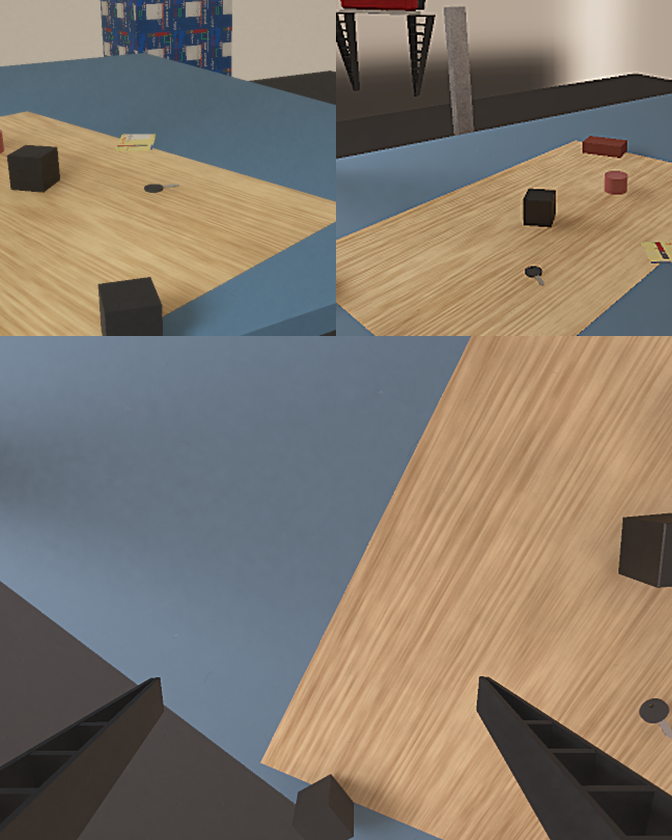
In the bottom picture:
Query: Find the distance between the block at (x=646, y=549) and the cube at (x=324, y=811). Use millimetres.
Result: 325 mm.
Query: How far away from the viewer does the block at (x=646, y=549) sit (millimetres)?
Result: 288 mm.
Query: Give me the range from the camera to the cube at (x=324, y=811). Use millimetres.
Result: 348 mm.
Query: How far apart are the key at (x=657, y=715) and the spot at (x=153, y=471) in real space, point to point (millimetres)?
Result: 467 mm.
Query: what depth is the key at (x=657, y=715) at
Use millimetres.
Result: 351 mm.
